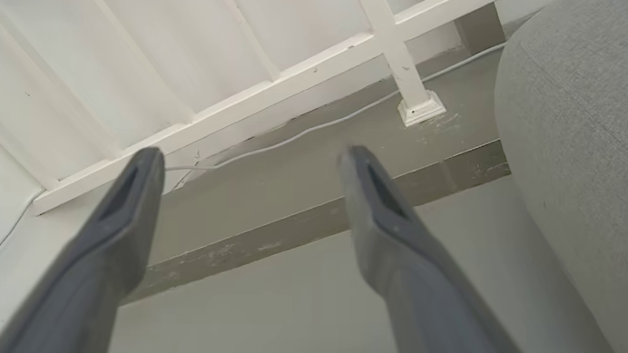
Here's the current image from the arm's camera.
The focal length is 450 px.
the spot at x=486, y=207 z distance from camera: 70.7cm.
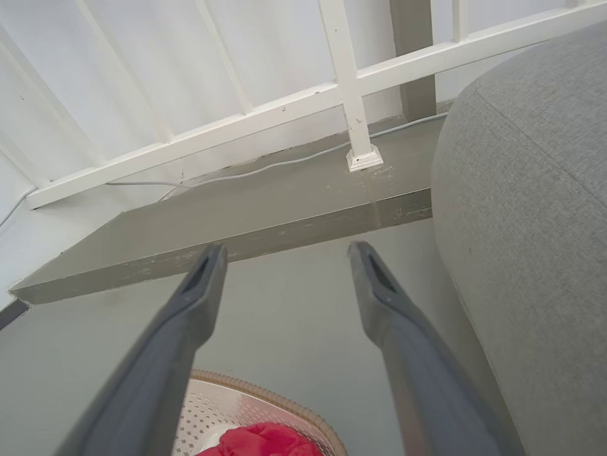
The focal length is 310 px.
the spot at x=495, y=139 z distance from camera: 24.7cm.
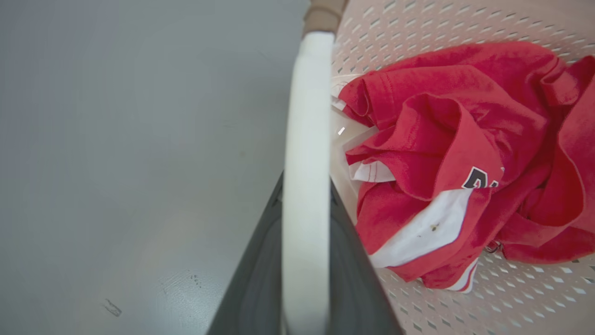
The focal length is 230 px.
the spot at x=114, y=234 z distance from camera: 25.7cm.
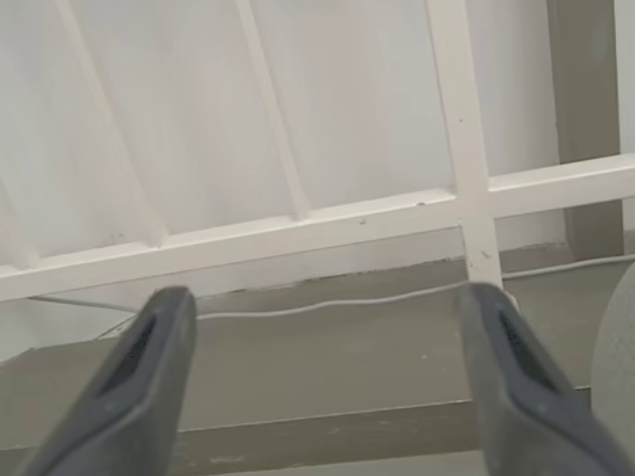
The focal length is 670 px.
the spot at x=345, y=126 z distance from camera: 97.9cm.
